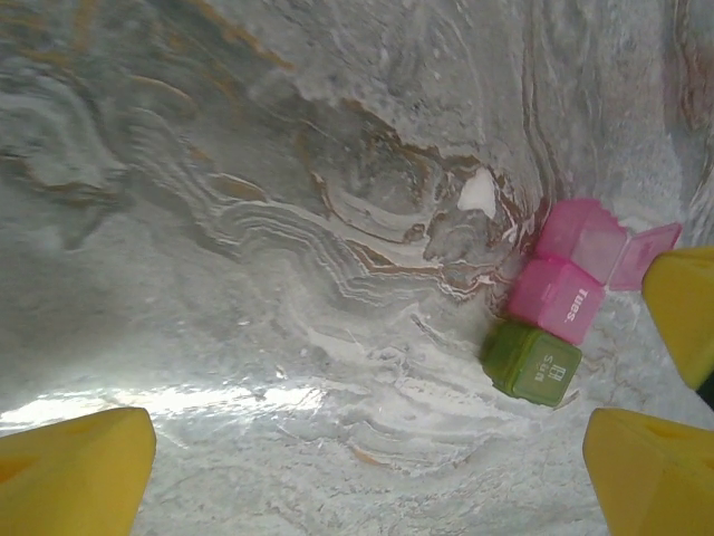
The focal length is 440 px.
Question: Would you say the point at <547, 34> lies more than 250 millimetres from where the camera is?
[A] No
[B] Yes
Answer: A

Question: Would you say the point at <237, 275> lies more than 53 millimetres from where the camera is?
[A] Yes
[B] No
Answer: A

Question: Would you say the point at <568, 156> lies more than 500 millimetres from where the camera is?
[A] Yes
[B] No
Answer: B

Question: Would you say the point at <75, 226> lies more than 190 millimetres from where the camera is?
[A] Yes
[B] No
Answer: B

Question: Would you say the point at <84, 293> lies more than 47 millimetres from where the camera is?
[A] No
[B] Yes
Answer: B

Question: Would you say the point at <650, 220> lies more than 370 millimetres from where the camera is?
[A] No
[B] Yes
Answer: A

